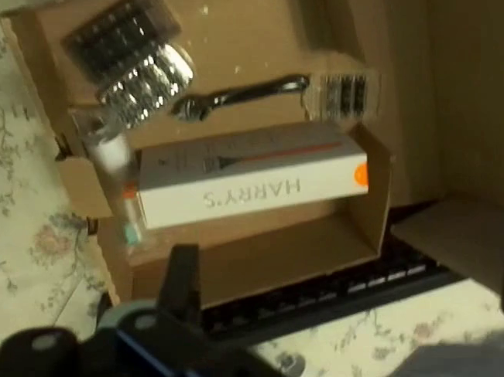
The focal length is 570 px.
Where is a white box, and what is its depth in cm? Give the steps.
Location: (274, 167)
Opposite edges: (139, 190), (364, 152)
Size in pixels = √((364 − 139)² + (190 − 152)²) = 228 px
Actual size ≈ 18.6 cm
Distance from the camera = focal length × actual size / size in pixels = 570 × 18.6 / 228 = 46.5 cm
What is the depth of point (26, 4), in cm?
48.7
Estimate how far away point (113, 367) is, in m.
0.112
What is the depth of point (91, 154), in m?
0.523
